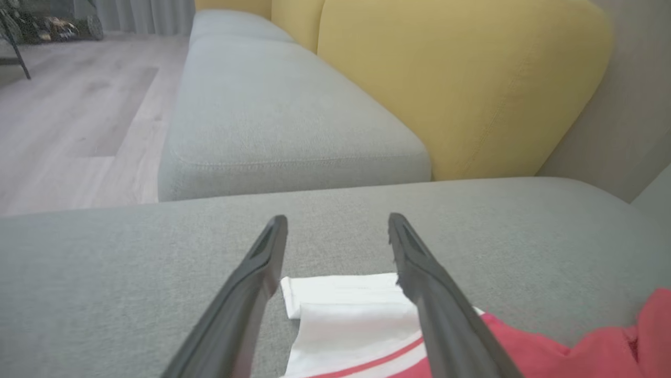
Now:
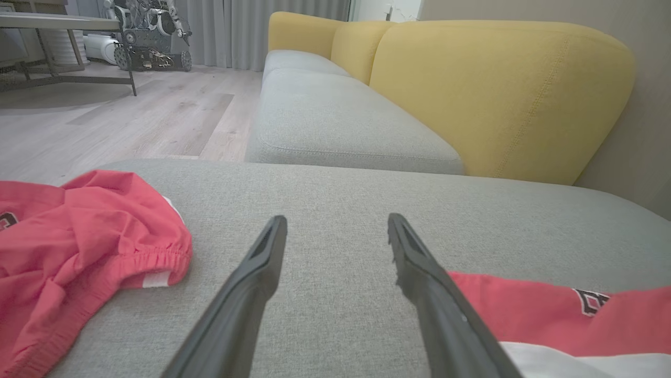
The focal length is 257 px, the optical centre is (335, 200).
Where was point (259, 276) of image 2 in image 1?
on the gripper
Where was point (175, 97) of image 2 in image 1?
[82, 77]
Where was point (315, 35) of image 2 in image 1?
out of view
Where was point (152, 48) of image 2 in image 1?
[47, 13]
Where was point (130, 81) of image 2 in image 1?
[18, 61]
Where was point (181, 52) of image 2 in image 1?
[86, 16]
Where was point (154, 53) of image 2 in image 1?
[51, 20]
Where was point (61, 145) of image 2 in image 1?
out of view
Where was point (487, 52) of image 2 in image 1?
[452, 20]
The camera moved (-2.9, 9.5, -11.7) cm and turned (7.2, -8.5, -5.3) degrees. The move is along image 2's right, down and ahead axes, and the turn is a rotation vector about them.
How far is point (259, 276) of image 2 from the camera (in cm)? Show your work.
Same point in image 1: it moves with the camera, so can't triangulate
Depth by eye ≈ 7.5 cm
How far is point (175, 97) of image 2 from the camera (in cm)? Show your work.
Same point in image 1: (82, 77)
Lens distortion: too large to triangulate
Depth by eye ≈ 184.0 cm
